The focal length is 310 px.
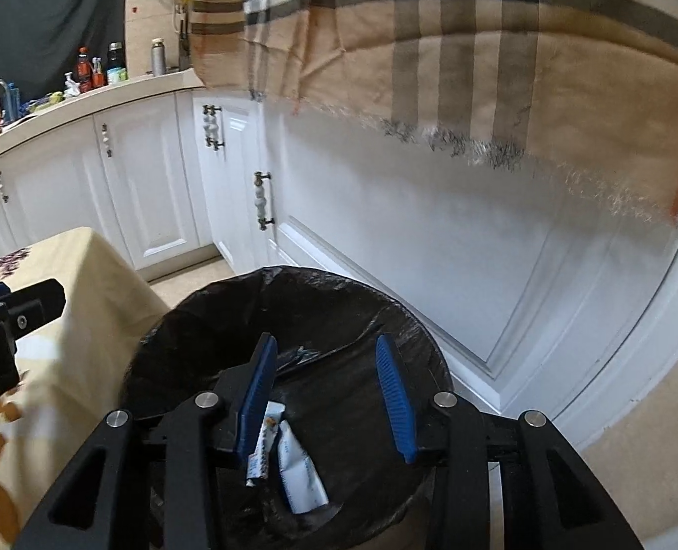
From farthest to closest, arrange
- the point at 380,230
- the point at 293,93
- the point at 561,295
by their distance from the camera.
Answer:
1. the point at 380,230
2. the point at 293,93
3. the point at 561,295

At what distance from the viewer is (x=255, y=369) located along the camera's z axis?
0.300 feet

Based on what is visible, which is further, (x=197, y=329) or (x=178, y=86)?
(x=178, y=86)

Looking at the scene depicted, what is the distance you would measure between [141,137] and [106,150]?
0.13m

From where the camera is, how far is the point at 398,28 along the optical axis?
15.8cm

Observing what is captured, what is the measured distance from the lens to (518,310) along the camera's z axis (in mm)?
233

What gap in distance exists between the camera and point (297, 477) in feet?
0.79

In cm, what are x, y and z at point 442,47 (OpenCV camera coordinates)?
(6.7, -14.1, 14.5)

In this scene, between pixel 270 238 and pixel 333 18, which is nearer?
pixel 333 18

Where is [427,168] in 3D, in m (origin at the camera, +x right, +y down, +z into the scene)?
(0.081, -0.096, 0.259)

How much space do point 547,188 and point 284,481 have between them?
32.6 cm

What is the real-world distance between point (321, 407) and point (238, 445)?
0.25m

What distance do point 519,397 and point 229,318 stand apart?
0.32 metres

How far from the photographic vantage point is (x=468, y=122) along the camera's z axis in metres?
0.16

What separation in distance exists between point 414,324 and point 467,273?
68 millimetres

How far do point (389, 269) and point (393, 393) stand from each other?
270 mm

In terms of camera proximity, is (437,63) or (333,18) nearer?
(437,63)

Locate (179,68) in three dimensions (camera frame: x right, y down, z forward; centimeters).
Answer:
(-72.3, -94.4, 103.5)

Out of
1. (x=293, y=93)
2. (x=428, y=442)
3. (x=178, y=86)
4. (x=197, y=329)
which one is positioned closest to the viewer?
(x=428, y=442)

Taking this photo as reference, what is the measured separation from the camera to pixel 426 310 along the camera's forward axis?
1.081 ft

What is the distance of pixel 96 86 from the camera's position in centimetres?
90.8

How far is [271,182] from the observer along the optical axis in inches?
20.77

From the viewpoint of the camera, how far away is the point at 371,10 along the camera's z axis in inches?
6.45
